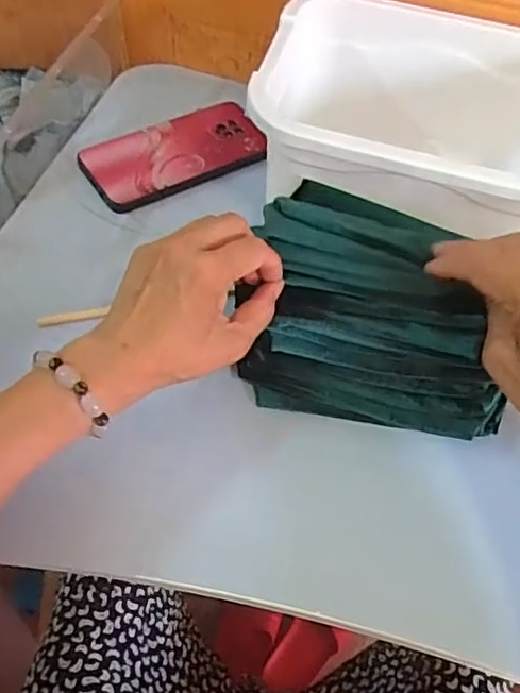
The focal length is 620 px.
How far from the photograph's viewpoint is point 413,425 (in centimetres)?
40.3

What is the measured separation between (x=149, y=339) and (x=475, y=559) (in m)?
0.24

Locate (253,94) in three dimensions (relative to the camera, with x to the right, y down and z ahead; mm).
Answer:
(-4, -170, 417)

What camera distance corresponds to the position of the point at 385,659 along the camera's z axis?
0.63 metres

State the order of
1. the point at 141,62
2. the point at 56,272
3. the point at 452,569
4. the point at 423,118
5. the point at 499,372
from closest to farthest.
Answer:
1. the point at 499,372
2. the point at 452,569
3. the point at 56,272
4. the point at 423,118
5. the point at 141,62

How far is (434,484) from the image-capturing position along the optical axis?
0.41 m

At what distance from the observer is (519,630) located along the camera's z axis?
1.172 feet

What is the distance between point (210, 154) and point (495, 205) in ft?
0.81

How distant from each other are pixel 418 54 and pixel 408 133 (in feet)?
0.23

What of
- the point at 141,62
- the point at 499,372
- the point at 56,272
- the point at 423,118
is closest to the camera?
the point at 499,372

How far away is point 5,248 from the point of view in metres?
0.47

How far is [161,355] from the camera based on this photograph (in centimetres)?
35.1

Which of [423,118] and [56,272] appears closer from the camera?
[56,272]

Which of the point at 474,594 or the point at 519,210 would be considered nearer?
the point at 474,594

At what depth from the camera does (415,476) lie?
41.7 cm

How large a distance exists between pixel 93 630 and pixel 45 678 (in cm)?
5.1

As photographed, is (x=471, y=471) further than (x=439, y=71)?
No

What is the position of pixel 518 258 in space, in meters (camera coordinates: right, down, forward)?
(0.137, -0.046, 0.326)

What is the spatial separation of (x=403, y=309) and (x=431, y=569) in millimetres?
166

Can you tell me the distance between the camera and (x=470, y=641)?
0.36m

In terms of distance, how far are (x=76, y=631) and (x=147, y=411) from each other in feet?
0.87

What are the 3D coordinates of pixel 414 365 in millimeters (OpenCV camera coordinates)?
(99, 12, 396)

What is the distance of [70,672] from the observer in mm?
517
